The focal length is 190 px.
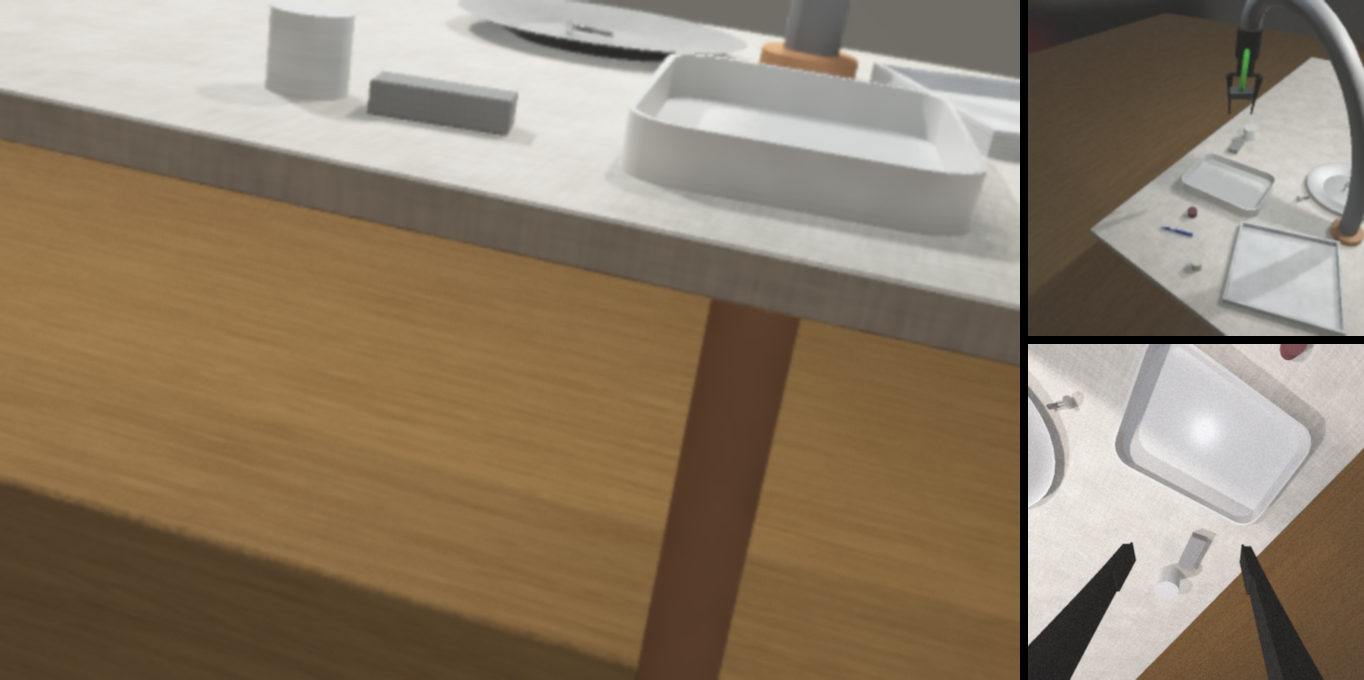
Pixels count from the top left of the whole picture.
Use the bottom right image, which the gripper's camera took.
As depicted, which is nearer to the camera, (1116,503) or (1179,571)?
(1116,503)

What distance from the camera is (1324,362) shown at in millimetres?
281

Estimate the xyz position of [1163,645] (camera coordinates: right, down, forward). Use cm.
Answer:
(-10.3, 42.9, 59.9)

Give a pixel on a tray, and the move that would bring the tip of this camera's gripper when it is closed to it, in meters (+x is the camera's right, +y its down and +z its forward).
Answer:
(1207, 433), offset (0.024, -0.161, 0.220)

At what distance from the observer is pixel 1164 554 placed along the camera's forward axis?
0.447 m

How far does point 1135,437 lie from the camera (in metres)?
0.335

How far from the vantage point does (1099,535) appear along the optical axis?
0.428 m

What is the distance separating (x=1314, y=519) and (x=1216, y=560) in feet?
3.550

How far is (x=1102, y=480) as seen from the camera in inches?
14.72

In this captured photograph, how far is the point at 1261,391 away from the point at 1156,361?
0.171 metres

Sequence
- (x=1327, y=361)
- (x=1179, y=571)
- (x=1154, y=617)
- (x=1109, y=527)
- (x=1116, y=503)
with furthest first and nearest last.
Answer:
(x=1154, y=617), (x=1179, y=571), (x=1109, y=527), (x=1116, y=503), (x=1327, y=361)

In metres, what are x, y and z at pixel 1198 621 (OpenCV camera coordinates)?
(0.024, 0.989, 1.683)

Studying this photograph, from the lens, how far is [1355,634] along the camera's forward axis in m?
1.733

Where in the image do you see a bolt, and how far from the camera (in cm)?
(1062,404), 30.8 cm

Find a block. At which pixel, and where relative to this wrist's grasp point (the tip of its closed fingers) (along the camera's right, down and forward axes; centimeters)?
[1192,551], offset (-0.2, 6.5, 30.5)

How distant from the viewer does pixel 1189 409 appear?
0.313 metres

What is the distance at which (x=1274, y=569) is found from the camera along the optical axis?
55.67 inches

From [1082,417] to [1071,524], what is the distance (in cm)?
22.3

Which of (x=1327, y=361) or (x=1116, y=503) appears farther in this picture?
(x=1116, y=503)

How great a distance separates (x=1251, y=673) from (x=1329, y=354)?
2754mm

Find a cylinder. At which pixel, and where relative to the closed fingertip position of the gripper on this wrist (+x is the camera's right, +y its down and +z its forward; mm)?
(1291, 350), offset (141, -253, 151)
